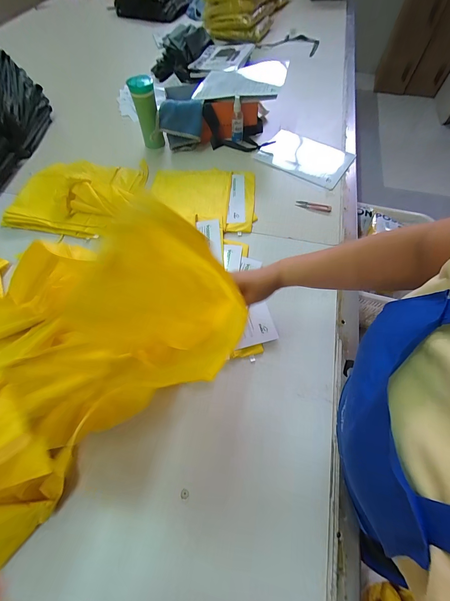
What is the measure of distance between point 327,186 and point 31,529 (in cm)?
104.9

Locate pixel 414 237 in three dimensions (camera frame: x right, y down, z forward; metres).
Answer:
(0.262, -0.087, 0.348)

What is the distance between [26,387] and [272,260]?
58.6 centimetres

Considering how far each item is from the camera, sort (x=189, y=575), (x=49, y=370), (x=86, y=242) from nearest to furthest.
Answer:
(x=49, y=370) < (x=189, y=575) < (x=86, y=242)

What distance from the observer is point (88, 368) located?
31.1 centimetres

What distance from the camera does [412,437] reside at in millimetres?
187

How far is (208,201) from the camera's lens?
0.743 m

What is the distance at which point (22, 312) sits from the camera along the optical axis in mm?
533

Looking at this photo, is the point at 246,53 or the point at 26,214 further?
the point at 246,53

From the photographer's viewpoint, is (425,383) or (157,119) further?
(157,119)

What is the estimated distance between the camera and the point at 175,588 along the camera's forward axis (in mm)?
355

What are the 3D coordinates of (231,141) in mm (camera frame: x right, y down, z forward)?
(22, -563, 893)

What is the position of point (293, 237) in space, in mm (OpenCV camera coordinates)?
(190, -174, 695)

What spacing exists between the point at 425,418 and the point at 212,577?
1.312 ft

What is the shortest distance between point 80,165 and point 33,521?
90.3cm

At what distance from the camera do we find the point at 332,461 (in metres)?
0.452

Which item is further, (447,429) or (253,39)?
(253,39)

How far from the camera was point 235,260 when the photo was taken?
24.96 inches

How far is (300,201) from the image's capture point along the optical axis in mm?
765

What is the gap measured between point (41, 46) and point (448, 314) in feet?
6.476

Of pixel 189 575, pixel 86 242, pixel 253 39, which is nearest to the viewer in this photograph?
pixel 189 575

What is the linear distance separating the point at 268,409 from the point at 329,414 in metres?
0.114

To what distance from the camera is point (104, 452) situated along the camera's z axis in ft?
1.583
